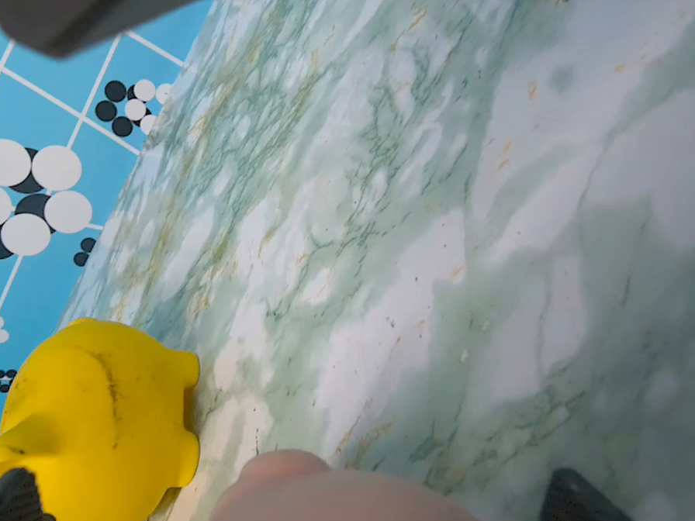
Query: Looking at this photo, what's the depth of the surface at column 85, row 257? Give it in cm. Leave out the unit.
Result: 64.7
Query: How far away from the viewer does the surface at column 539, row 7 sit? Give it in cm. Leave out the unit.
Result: 20.5
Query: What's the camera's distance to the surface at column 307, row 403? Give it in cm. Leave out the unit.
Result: 24.0
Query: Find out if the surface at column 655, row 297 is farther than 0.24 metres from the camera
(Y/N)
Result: N
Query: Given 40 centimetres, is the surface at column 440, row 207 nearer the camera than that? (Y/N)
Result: Y
